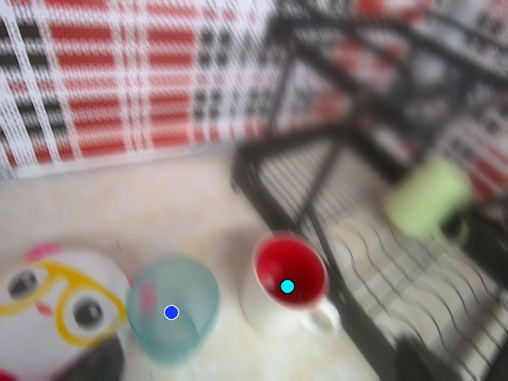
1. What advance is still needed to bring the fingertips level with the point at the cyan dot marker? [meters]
~0.216 m.
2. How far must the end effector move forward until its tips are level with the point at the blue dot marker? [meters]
~0.169 m.
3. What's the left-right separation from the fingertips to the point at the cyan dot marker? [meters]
0.042 m to the right.
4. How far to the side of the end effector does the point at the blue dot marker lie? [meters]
0.096 m to the left.
